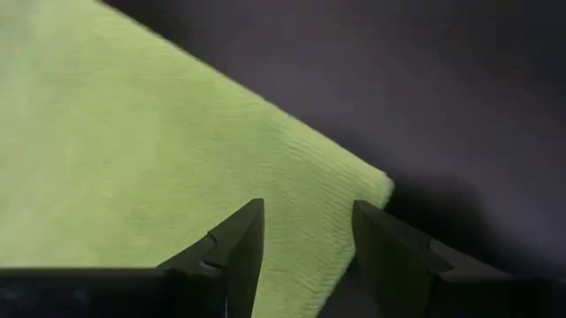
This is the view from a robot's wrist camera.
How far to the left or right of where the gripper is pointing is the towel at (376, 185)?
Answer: Right 2.9 centimetres.
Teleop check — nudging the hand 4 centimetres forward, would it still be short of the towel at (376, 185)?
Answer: No.
